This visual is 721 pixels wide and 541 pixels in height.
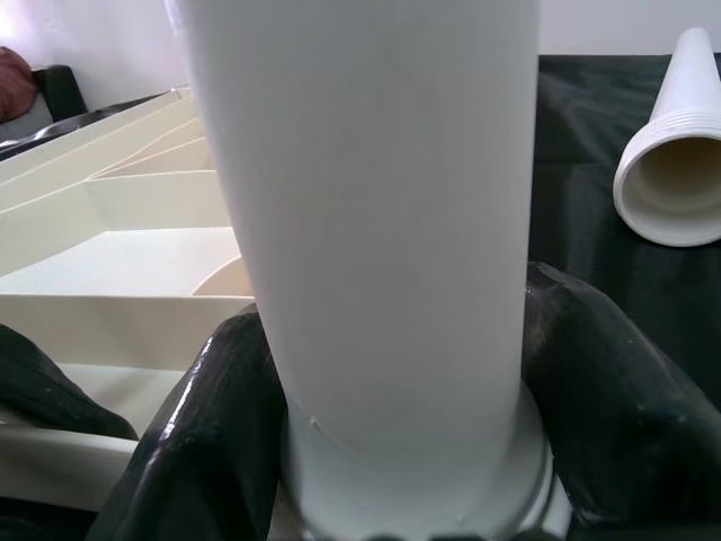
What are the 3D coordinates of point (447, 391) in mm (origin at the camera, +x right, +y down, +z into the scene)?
(10, 16, 56)

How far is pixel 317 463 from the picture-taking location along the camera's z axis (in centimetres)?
6.3

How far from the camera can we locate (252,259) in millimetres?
56

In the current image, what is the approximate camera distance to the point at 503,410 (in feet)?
0.201

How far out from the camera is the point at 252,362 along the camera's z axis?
2.51 inches

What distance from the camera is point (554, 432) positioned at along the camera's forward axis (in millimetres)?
64

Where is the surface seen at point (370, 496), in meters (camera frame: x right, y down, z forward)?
(0.001, 0.032, 0.063)

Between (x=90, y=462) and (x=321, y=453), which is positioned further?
(x=90, y=462)

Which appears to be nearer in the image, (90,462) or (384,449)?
(384,449)

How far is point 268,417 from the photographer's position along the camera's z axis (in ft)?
0.209

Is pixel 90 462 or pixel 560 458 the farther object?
pixel 90 462

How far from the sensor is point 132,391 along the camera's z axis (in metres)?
0.182

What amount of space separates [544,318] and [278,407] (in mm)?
41

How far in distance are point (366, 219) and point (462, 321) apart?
17 mm

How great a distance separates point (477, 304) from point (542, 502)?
32 millimetres

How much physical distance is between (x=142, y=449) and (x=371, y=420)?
2.9cm

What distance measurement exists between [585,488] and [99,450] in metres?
0.112

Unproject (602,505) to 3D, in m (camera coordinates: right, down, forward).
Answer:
(0.030, 0.031, 0.058)

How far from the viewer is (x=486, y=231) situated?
5.3cm

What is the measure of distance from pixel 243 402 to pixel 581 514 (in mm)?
47

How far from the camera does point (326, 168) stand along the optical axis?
49 millimetres
